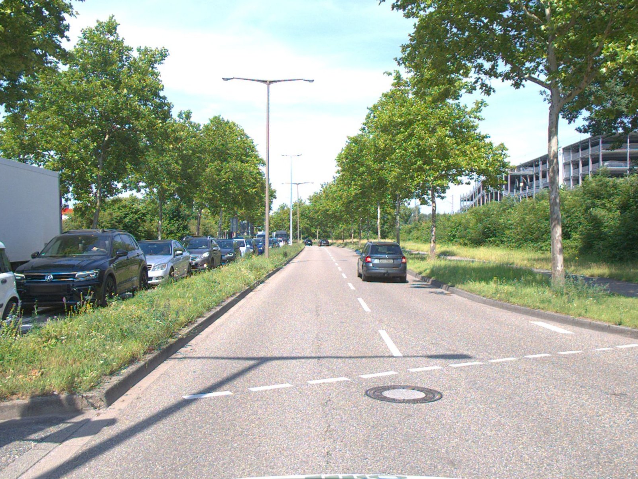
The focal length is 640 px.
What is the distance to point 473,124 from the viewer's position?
35.6 m

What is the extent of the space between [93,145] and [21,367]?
91.2 feet

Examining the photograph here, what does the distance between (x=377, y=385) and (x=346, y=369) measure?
744 mm

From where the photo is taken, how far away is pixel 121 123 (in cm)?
3256

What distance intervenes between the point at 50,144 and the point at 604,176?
34.7 meters

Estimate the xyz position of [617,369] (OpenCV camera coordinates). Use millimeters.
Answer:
(3545, 1468, 7656)

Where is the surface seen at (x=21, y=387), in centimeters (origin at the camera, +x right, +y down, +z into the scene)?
(-254, 120, 552)

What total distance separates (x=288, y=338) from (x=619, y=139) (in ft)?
76.2

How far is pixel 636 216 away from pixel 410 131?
1537 cm

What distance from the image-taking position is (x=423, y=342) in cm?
930

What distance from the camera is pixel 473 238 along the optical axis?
64836mm

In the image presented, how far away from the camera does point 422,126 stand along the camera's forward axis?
33.1 m

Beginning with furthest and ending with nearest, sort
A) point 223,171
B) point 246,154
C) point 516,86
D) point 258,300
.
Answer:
point 246,154 > point 223,171 > point 516,86 > point 258,300

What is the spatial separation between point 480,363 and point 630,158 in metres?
18.5

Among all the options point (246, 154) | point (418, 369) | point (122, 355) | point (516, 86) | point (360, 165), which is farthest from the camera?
point (246, 154)

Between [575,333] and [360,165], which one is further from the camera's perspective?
[360,165]

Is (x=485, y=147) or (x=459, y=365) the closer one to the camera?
(x=459, y=365)

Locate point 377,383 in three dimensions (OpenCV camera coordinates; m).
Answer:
(0.61, 1.45, 6.82)

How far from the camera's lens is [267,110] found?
3692 centimetres

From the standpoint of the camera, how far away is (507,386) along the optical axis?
21.8ft

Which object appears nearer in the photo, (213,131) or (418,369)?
(418,369)

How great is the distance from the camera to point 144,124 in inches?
1256

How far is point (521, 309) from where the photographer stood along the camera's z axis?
14.4m
